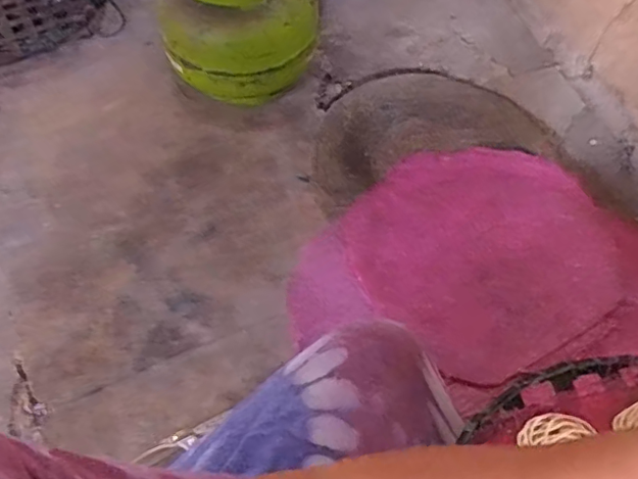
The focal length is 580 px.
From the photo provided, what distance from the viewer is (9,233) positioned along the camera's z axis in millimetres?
868

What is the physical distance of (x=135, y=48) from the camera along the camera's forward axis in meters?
1.052

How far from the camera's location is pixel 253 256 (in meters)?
0.827

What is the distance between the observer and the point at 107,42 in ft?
3.432

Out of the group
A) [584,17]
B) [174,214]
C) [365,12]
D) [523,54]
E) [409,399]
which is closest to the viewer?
[409,399]

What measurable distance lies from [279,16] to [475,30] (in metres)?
0.492

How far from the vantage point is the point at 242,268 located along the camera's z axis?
0.816 m

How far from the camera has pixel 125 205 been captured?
0.865 metres

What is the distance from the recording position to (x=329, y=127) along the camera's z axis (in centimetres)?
98.8

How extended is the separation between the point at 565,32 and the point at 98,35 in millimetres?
829

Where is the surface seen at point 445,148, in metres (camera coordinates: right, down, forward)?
(0.209, -0.150, 0.961)

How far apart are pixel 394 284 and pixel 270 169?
28.3 cm

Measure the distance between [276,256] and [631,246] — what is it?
496mm

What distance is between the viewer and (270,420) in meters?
0.476

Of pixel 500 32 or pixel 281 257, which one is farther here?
pixel 500 32

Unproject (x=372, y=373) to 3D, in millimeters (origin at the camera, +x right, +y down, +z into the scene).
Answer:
(45, 113, 487)

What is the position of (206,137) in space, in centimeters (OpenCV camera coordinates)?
(-18.5, -16.8, 94.9)

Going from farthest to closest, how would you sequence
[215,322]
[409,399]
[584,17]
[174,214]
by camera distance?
[584,17] > [174,214] > [215,322] > [409,399]

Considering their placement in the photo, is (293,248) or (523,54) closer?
(293,248)

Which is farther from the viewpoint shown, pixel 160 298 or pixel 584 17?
pixel 584 17

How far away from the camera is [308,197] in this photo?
0.896 metres

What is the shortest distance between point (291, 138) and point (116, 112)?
29.7 centimetres

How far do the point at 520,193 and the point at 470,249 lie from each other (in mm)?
131
